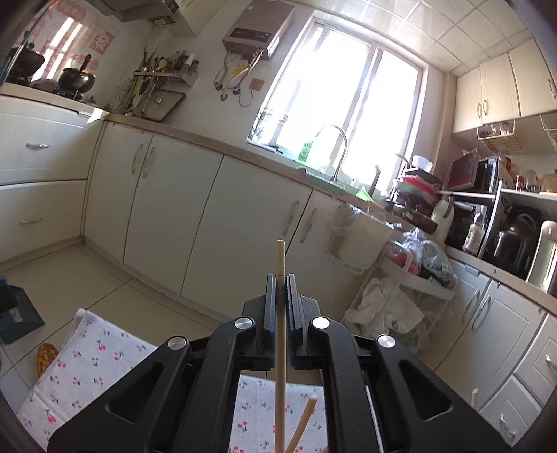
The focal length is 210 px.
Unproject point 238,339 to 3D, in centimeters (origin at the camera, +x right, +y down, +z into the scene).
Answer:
(-1.4, 4.2, 7.1)

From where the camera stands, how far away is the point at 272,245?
847 mm

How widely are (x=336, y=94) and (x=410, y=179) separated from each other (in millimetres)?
830

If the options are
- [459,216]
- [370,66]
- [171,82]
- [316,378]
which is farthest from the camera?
[370,66]

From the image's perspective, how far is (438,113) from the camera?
118.9 cm

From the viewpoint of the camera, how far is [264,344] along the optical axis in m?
0.073

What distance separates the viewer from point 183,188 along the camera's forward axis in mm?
819

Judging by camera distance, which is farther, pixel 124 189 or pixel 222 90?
pixel 222 90

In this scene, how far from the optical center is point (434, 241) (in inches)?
31.56

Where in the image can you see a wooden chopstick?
[280,345]

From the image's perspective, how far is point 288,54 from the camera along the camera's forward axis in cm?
119.2

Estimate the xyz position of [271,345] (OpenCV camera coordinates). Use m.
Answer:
(-0.002, 0.045, 0.072)

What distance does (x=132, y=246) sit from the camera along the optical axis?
34.40 inches

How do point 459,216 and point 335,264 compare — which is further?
point 459,216

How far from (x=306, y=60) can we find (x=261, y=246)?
1461mm

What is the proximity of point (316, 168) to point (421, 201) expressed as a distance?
692 millimetres

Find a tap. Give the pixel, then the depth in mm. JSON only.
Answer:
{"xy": [346, 147], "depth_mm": 1287}

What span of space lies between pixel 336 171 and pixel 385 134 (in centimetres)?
59.8

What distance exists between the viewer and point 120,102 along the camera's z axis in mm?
1063
